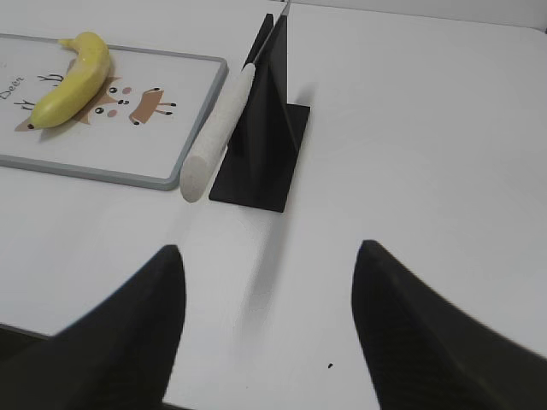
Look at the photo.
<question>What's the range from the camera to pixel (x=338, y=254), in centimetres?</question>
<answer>38.0 centimetres</answer>
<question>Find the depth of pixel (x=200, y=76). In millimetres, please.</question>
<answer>531 millimetres</answer>
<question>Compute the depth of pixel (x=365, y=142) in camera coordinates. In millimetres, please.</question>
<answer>463 millimetres</answer>
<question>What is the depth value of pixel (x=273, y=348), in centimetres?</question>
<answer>33.3 centimetres</answer>
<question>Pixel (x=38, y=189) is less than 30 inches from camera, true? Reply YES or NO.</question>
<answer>YES</answer>
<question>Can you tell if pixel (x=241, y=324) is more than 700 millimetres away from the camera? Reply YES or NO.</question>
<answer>NO</answer>
